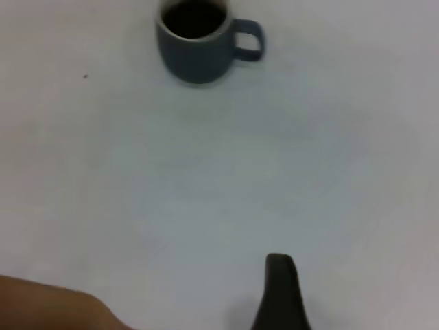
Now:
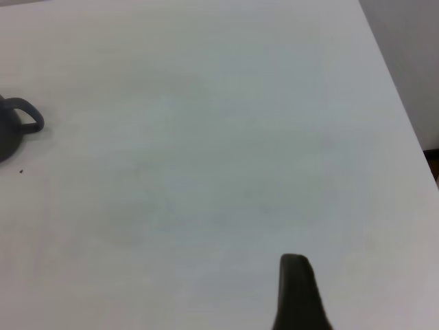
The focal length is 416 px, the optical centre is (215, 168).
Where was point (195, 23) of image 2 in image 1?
out of view
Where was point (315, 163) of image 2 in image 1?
[397, 179]
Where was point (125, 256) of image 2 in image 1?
[172, 214]
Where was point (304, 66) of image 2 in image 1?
[423, 60]
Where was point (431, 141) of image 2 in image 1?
out of view
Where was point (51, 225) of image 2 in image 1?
[107, 158]
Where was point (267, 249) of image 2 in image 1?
[316, 255]
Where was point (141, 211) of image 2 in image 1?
[199, 172]
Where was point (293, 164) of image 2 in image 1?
[373, 172]
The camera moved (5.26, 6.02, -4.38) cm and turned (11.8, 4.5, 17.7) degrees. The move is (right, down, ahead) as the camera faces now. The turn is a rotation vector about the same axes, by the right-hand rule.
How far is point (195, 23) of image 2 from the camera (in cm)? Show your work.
In image 1: out of view, so can't triangulate
Estimated depth ≈ 67.0 cm
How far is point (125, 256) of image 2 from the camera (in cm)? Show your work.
In image 1: (172, 214)
Lens distortion: small
With the camera's turn undone = (172, 214) rotated by (-11.8, -4.5, -17.7) degrees = (167, 321)
Parallax in y = 321 - 256 = 65 px
Pixels from centre = 321 - 168 = 153 px
Depth = (focal length * move down - pixels from centre * move ahead) / parallax = (416 * 6.02 - 153 * (-4.38)) / 65 = (2504.32 - (-670.14)) / 65 = 3174.46 / 65 = 48.8 cm
